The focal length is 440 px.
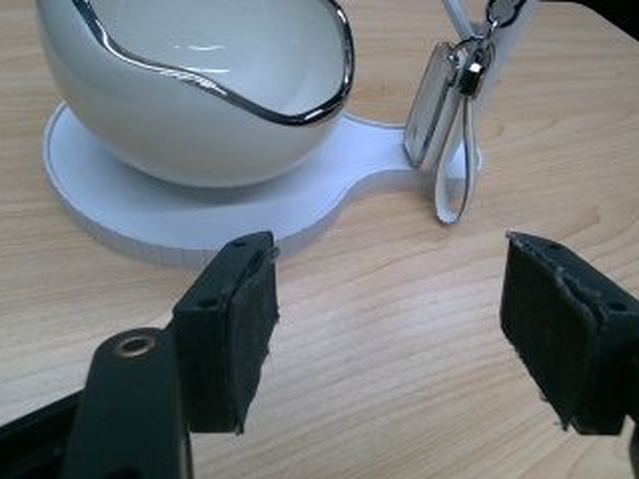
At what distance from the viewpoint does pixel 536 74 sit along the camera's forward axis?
0.413m

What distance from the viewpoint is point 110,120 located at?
171 millimetres

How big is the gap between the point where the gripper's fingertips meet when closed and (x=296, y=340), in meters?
0.098

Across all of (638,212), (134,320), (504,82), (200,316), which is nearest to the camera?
(200,316)

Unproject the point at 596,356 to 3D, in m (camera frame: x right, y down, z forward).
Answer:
(0.046, 0.019, 0.068)

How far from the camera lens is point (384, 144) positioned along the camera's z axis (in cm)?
27.9

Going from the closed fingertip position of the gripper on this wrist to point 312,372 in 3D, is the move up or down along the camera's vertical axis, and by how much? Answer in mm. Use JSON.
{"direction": "down", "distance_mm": 50}

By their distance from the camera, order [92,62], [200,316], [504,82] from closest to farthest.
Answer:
1. [200,316]
2. [92,62]
3. [504,82]

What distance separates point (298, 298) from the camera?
0.212 m

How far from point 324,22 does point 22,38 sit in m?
0.220

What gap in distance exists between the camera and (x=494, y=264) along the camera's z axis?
24.6cm

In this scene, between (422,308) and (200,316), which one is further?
(422,308)

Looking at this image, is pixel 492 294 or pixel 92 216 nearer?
pixel 92 216

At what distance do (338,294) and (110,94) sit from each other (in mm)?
129

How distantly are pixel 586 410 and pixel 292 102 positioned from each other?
0.755 ft

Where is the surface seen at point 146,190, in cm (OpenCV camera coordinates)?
(-8.6, -2.5, 22.3)

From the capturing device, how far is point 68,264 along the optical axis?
20.5 centimetres

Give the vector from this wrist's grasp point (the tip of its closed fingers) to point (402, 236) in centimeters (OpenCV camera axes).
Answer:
(3.1, -0.9, 13.6)

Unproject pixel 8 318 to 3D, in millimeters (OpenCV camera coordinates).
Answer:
(-127, 32, 185)

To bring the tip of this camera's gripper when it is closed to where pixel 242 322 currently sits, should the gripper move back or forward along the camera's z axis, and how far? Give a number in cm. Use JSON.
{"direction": "back", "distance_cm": 3.4}

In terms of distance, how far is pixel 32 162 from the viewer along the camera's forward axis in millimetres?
240

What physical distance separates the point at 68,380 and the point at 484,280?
20.2cm

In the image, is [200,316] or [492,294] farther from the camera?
[492,294]

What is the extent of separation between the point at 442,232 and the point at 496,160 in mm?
96

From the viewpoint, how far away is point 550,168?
0.316m

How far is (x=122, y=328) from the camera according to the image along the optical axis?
0.190 metres

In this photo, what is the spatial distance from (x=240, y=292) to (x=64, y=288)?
154 mm
